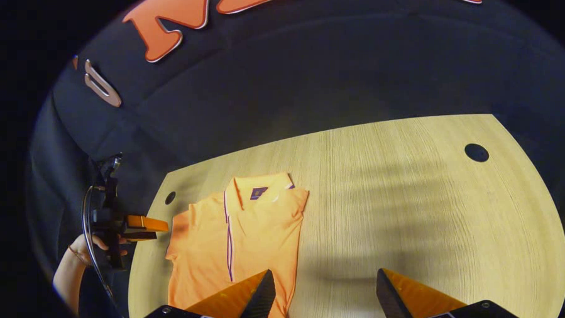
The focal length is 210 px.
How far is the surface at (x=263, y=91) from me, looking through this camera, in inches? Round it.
17

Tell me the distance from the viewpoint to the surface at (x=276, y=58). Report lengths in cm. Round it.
35

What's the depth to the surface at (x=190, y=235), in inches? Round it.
17

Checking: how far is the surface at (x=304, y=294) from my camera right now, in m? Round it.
0.23

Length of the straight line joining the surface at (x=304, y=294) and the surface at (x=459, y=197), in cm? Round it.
31

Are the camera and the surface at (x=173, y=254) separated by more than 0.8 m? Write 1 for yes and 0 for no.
0

